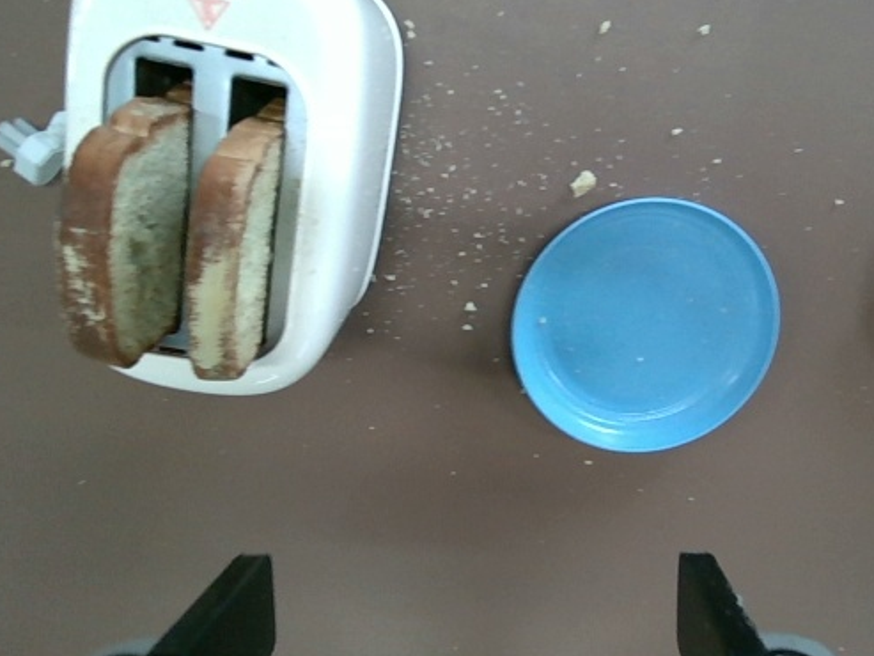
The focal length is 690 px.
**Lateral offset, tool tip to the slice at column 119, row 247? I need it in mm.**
It comes to 147 mm to the left.

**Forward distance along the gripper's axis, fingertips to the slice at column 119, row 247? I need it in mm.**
108 mm.

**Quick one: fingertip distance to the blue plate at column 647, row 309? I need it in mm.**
I estimate 376 mm.

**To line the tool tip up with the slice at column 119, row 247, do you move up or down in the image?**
Looks like up.

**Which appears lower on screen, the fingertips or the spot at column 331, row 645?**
In the image, the spot at column 331, row 645 appears lower than the fingertips.

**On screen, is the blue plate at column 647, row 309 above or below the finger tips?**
The blue plate at column 647, row 309 appears above the finger tips in the picture.

